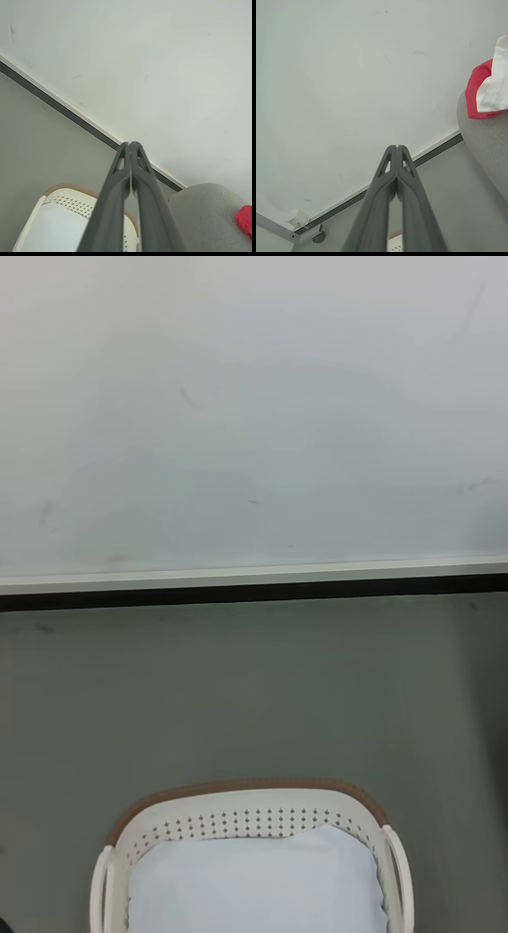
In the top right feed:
Point <387, 77> — depth? Report lengths in millimetres. Tell me briefly.
Answer: Looks like 649 millimetres.
I wonder if the dark baseboard strip at <437, 149> is further away from the camera than the grey floor at <455, 202>. Yes or no?
Answer: Yes.
I want to know how far point <443, 207> is from the camera. Report lengths in millimetres. Tell me briefly.
Answer: 584 millimetres from the camera.
Length of the straight line joining the dark baseboard strip at <437, 149> and the grey floor at <455, 202>? Report lengths in millimetres. Tell me briefly.
Answer: About 271 millimetres apart.
Distance of point <391, 64> relative to the white wall at <315, 70>? Report lengths in millimetres. Tell me briefly.
Answer: Roughly 271 millimetres.
I need to know: is the white wall at <315, 70> over 1000 millimetres from the camera? Yes or no?
Answer: No.
